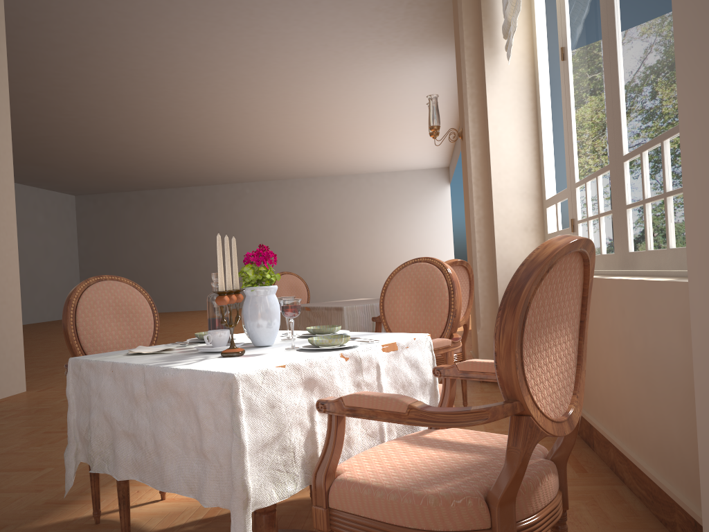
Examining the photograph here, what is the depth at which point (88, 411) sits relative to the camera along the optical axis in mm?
1740

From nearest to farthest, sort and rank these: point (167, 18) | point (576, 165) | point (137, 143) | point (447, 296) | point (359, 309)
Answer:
1. point (447, 296)
2. point (576, 165)
3. point (359, 309)
4. point (167, 18)
5. point (137, 143)

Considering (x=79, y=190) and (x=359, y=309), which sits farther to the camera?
(x=79, y=190)

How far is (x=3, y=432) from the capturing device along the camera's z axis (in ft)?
12.8

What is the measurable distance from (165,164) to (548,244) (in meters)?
15.9

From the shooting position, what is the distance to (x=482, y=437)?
1.60 metres

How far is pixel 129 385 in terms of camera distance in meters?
1.60

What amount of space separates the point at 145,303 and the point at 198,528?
91cm

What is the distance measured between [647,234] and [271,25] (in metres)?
6.31

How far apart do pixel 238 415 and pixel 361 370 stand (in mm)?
415

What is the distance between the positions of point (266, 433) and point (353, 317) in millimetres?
2497

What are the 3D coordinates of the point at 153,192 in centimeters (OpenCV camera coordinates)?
(-654, -262, 1997)

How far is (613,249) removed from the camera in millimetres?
2866

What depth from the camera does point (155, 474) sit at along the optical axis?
60.2 inches

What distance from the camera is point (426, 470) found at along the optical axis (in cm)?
136

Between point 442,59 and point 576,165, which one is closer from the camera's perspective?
point 576,165

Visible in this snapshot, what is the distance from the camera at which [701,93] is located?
814 millimetres

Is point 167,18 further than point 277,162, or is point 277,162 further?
point 277,162

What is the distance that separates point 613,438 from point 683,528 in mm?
627

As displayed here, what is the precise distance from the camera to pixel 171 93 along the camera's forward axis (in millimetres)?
10056

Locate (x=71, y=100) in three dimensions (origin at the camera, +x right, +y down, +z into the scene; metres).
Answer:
(-4.66, -2.84, 10.11)

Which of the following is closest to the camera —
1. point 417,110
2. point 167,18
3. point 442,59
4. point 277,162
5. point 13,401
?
point 13,401

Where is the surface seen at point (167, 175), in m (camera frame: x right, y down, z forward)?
(-5.33, -2.80, 17.54)
